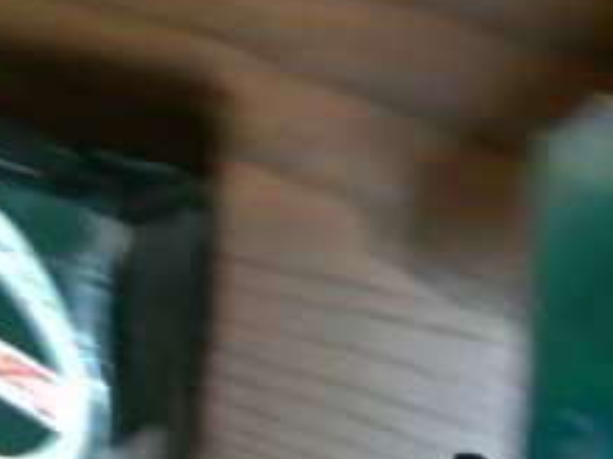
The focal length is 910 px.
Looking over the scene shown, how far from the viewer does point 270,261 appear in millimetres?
136

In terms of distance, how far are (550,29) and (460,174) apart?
0.02 meters

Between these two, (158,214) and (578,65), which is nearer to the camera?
(578,65)

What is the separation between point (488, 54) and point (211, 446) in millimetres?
80

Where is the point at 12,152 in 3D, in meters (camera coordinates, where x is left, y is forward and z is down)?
(0.045, 0.136, -0.012)

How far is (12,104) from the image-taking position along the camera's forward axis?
154mm

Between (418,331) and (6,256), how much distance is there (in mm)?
59

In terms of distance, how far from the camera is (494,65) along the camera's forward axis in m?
0.11

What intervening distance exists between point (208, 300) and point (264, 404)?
0.061 ft

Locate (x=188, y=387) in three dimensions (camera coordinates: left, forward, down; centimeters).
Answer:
(1.9, 14.5, 2.5)

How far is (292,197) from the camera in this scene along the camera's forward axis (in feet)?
0.43

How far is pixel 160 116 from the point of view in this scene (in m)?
0.14

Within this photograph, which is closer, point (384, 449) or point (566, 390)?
point (566, 390)

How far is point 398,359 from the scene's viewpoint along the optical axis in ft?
0.42

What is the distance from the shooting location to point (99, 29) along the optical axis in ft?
0.46

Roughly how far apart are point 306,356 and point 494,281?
0.107 feet

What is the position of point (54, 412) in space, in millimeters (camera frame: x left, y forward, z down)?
(37, 131, 27)

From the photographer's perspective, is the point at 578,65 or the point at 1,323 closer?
the point at 578,65

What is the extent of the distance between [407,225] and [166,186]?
1.39 inches

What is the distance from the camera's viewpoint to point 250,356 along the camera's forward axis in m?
0.14

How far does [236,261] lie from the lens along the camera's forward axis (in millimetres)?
139
